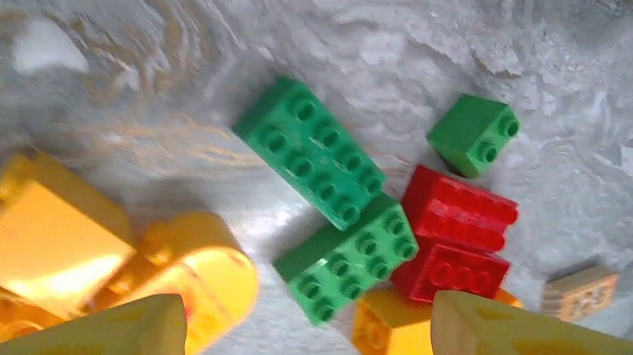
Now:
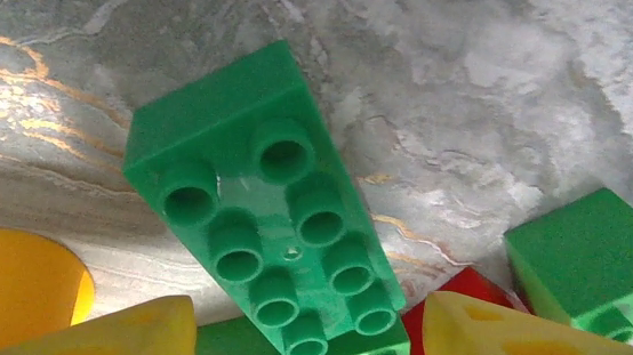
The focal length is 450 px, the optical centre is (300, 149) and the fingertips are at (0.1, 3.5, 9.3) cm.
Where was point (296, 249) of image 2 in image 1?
[326, 161]
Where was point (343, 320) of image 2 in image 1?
[361, 196]
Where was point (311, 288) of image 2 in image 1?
[340, 180]
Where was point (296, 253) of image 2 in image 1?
[327, 163]
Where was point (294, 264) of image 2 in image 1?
[327, 169]
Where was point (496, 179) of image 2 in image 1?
[405, 108]
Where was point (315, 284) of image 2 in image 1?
[341, 177]
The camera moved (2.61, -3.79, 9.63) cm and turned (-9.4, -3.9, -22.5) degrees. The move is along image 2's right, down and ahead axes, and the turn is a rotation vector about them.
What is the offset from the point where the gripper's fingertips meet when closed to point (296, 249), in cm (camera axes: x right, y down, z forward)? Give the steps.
Same point in image 1: (326, 161)
Lens distortion: small
With the camera's turn undone = (326, 161) rotated by (9.4, 3.9, 22.5) degrees = (364, 104)
Shift in y = 104 - 249 = -145 px
Pixels from centre = 104 - 149 = -45 px
Depth = (focal length × move down - pixels from centre × move ahead) / shift = (450 × (-3.79) - (-45) × 9.63) / (-145) = (-1705.5 - (-433.35)) / (-145) = -1272.15 / (-145) = 8.8 cm
Right of the camera = (x - centre x) × depth / focal length = (296 - 300) × 8.8 / 450 = -0.1 cm
Down from the camera = (y - centre y) × depth / focal length = (249 - 149) × 8.8 / 450 = 2.0 cm
From the fingertips = (right, down, depth) - fingertips = (-0.1, 2.0, 8.8) - (0.1, 3.5, 9.3) = (-0.2, -1.5, -0.5) cm
Would the fingertips close on that exact spot? maybe
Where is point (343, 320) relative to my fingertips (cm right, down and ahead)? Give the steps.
Same point in image 1: (361, 196)
Lens distortion: small
With the camera's turn undone = (361, 196) rotated by (9.4, 3.9, 22.5) degrees = (383, 150)
Shift in y = 150 - 320 = -170 px
Pixels from centre = 150 - 149 = 1 px
Depth = (focal length × move down - pixels from centre × move ahead) / shift = (450 × (-3.79) - 1 × 9.63) / (-170) = (-1705.5 - 9.63) / (-170) = -1715.13 / (-170) = 10.1 cm
Right of the camera = (x - centre x) × depth / focal length = (343 - 300) × 10.1 / 450 = 1.0 cm
Down from the camera = (y - centre y) × depth / focal length = (320 - 149) × 10.1 / 450 = 3.8 cm
From the fingertips = (right, down, depth) - fingertips = (1.0, 3.8, 10.1) - (0.1, 3.5, 9.3) = (0.9, 0.3, 0.8) cm
Would the fingertips close on that exact spot? maybe
